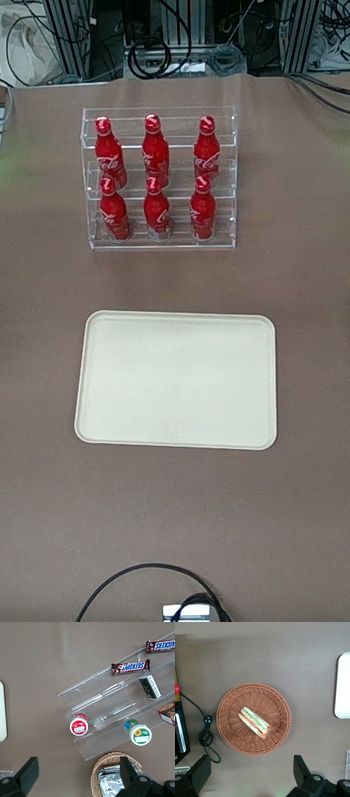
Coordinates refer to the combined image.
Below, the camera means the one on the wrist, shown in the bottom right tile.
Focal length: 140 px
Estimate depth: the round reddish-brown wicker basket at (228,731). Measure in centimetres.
59.3 cm
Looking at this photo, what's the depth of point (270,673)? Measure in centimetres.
57.2 cm
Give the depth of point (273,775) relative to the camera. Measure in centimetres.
66.3 cm
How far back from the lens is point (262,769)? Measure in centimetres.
65.7 cm
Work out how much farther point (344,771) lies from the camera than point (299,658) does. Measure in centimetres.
9.7 cm
